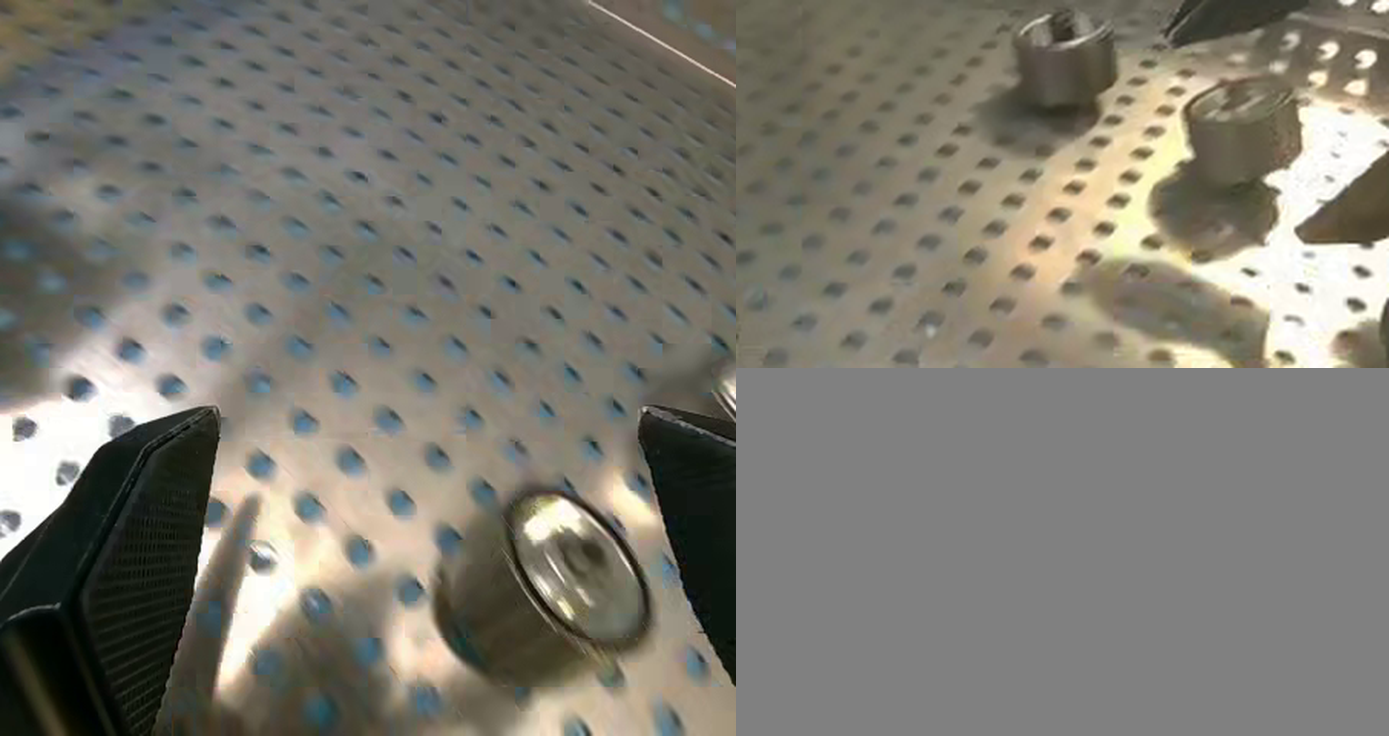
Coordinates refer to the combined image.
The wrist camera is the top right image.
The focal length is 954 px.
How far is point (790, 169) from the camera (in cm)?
29.1
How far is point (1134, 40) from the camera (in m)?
0.361
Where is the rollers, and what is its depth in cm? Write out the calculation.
Position in the image: (1241, 123)
Edges: (1189, 140), (1297, 123)
Apparent span = √((1297 − 1189)² + (140 − 123)²) = 109 px
Actual span ≈ 3.3 cm
Depth = focal length × actual span / apparent span = 954 × 3.3 / 109 = 28.9 cm
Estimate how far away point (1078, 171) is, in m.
0.302
